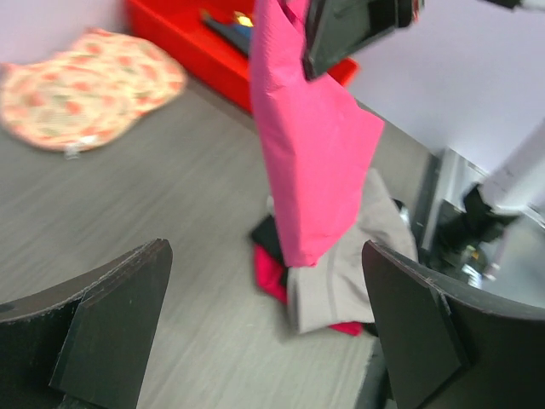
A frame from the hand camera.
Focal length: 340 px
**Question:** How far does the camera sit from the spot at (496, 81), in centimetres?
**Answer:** Close to 72.9 centimetres.

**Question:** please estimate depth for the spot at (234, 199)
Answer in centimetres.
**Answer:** Close to 54.7 centimetres.

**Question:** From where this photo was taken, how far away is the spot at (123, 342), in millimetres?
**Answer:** Roughly 102 millimetres.

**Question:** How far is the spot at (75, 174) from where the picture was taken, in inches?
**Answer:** Roughly 18.6 inches from the viewpoint.

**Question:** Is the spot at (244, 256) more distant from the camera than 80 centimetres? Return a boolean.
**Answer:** False

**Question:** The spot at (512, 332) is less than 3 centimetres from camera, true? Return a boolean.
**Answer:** False

